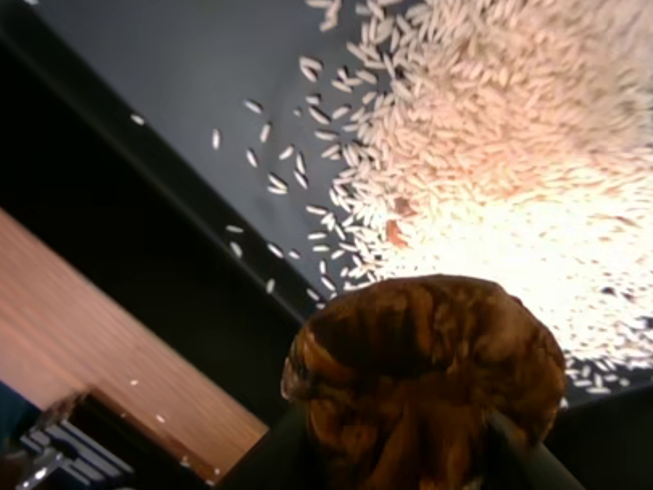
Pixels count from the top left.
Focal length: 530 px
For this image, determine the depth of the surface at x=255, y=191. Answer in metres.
0.188 m
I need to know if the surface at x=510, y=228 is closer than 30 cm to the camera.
yes
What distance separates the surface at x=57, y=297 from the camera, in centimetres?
27.5 cm
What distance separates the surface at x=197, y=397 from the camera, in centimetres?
29.2 cm
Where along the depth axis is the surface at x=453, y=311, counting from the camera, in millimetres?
82 mm
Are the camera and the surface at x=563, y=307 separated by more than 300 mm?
no
